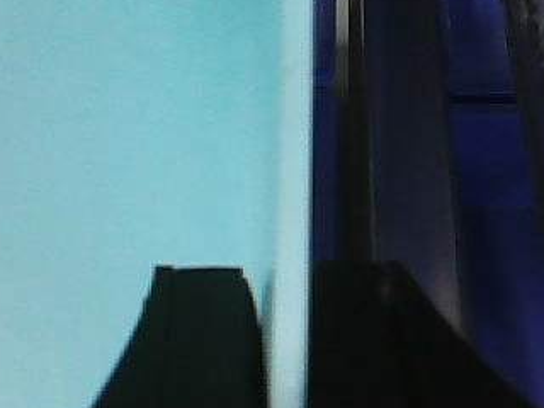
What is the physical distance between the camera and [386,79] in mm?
403

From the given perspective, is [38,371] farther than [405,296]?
Yes

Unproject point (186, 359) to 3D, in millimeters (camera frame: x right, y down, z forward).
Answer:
(-9, 16, 93)

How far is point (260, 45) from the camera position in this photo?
0.711 ft

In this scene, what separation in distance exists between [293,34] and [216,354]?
5.6 centimetres

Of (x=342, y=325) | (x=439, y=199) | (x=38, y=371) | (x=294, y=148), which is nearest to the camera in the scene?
(x=342, y=325)

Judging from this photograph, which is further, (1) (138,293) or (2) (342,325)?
(1) (138,293)

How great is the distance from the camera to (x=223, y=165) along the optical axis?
8.28 inches

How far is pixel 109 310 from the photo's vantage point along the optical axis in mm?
196

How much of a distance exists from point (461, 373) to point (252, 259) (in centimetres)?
11.9

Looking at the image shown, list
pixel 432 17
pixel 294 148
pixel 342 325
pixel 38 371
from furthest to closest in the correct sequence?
1. pixel 432 17
2. pixel 38 371
3. pixel 294 148
4. pixel 342 325

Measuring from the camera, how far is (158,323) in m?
0.099

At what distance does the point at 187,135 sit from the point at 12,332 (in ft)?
0.199

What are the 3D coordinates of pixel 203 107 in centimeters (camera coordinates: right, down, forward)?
(-1.8, -2.4, 21.2)

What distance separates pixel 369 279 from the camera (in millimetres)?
104

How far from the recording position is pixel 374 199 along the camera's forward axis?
0.370 m

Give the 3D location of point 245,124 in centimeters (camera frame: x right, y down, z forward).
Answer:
(-0.7, -2.0, 21.4)

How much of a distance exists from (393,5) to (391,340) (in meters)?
0.364

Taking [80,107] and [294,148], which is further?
[80,107]

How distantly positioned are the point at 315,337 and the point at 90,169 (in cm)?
12.2

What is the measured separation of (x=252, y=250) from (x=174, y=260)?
0.74 inches

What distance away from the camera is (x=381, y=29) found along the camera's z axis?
1.387ft

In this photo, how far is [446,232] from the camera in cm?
35.5
